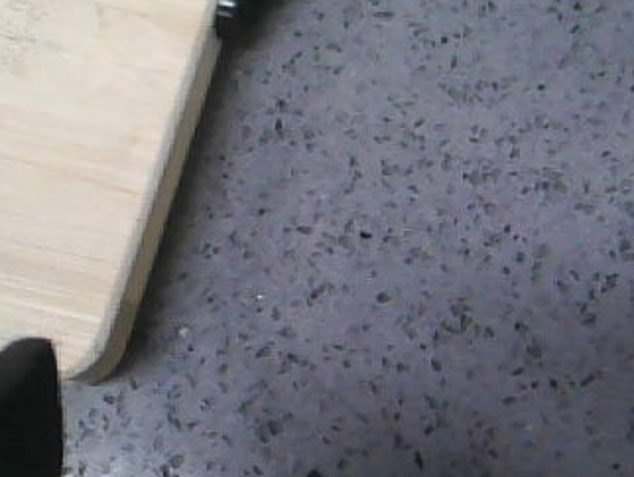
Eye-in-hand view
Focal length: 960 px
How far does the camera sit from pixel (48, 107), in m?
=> Maybe 0.208 metres.
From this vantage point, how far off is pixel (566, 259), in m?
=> 0.212 metres or so.
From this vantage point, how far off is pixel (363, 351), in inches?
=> The camera is 8.3 inches from pixel (363, 351).
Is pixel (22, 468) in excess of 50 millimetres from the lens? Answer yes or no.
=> Yes
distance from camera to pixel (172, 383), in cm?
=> The camera is 21.1 centimetres from pixel (172, 383).
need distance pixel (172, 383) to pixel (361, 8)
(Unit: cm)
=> Best guess: 9.6 centimetres.
